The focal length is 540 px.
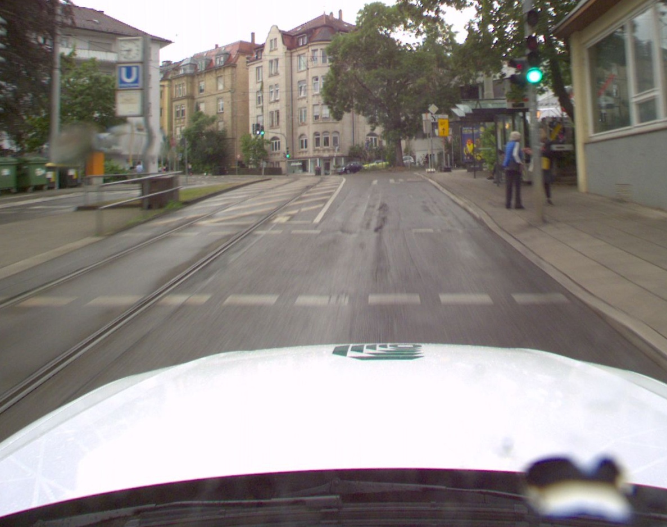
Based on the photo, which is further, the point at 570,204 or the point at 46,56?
the point at 46,56

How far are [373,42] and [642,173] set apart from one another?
4092 centimetres

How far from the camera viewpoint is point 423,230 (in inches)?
391

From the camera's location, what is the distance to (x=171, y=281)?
7155 millimetres

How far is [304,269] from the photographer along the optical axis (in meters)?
7.38

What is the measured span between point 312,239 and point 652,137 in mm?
6368

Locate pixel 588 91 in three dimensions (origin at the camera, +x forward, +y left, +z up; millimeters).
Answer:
(11853, -5982, 3897)

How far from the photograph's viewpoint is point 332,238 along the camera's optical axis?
9.51 meters

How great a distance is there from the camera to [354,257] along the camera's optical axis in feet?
26.2

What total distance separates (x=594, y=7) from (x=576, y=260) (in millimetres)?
6627

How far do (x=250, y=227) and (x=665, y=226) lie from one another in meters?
7.37

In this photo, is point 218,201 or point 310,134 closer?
point 218,201

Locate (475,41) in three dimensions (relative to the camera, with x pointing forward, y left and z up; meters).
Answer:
(15.57, -4.38, 6.65)

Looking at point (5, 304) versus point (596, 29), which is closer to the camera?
point (5, 304)

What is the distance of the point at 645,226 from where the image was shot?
8.28 m

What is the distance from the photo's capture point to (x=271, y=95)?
75914 millimetres

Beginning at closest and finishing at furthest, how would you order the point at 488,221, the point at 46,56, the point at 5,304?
the point at 5,304 < the point at 488,221 < the point at 46,56

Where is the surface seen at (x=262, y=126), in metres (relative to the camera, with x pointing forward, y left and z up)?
(64.68, 8.51, 16.26)

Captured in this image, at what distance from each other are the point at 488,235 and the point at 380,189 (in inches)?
389

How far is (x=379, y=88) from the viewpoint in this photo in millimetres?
44490

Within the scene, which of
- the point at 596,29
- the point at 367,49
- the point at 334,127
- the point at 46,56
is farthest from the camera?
the point at 334,127

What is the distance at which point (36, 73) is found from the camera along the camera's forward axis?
950 inches

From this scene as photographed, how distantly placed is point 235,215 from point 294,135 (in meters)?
63.8
